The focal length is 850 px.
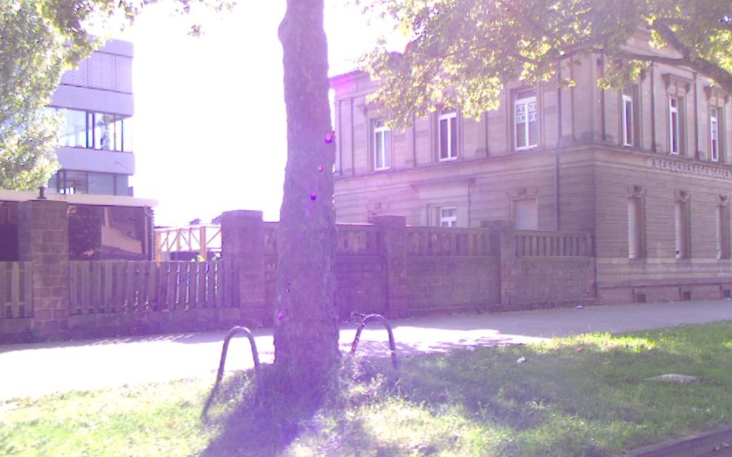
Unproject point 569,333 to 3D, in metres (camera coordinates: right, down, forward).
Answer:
(3.93, 1.97, 16.87)

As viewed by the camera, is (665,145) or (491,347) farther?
(665,145)

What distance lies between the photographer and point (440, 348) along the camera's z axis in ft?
46.0

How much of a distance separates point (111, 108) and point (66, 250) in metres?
39.0

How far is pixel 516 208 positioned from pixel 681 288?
6.95m

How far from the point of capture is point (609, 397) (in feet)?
28.0

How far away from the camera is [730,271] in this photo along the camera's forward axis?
117 feet

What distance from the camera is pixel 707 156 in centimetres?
3410

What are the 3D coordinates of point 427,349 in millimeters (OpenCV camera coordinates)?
(950, 1872, 13623)

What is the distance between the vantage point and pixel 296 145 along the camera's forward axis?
869 cm

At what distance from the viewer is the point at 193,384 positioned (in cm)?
904

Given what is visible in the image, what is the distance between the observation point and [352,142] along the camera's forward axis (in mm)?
37313

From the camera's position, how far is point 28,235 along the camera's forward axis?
595 inches

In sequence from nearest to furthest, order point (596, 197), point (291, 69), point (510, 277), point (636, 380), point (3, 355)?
point (291, 69) < point (636, 380) < point (3, 355) < point (510, 277) < point (596, 197)

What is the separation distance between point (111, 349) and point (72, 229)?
4354mm

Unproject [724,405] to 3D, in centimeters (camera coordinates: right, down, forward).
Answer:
(328, 158, 810)

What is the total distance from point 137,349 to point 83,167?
41339 mm

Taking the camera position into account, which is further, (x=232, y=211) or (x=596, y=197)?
(x=596, y=197)

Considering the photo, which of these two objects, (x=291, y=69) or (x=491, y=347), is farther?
(x=491, y=347)

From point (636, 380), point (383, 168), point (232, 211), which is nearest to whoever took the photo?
point (636, 380)

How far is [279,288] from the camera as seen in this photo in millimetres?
8608

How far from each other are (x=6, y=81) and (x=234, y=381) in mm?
20758

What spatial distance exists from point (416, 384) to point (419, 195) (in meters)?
26.0
